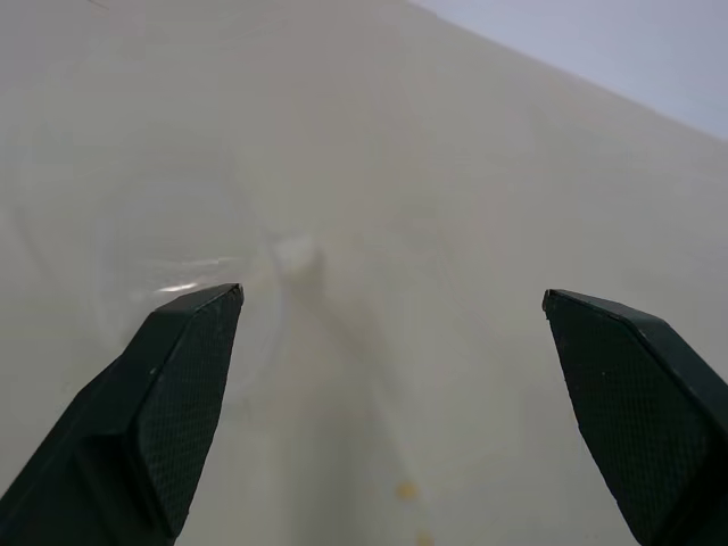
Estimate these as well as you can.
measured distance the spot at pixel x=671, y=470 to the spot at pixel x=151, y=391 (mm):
73
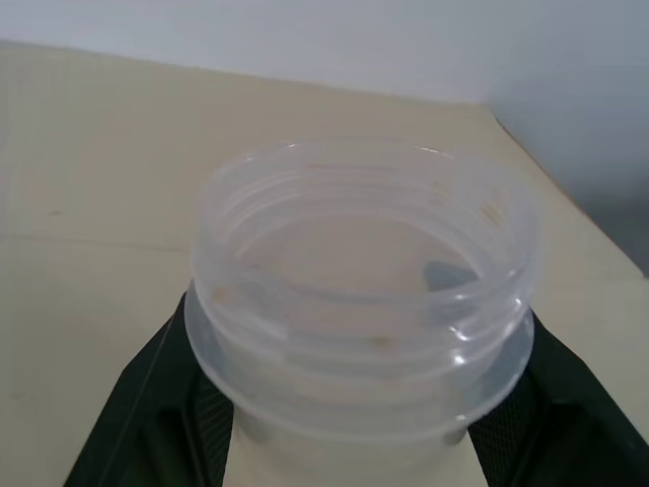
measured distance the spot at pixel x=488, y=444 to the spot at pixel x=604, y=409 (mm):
21
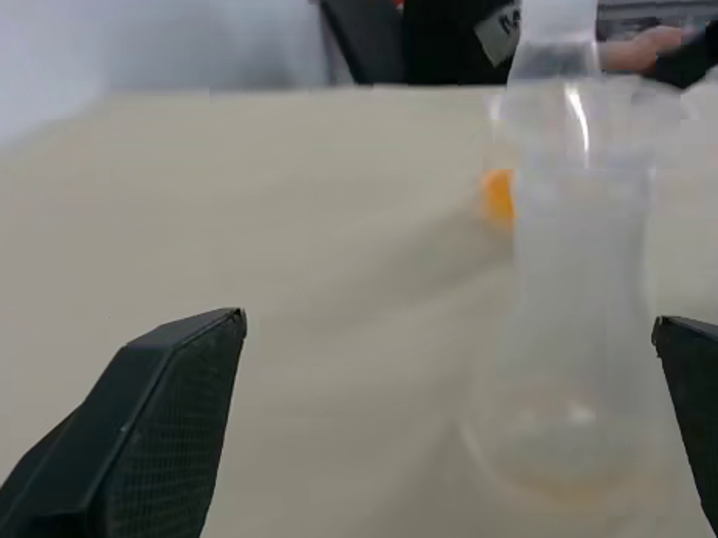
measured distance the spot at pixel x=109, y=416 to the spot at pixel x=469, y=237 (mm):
337
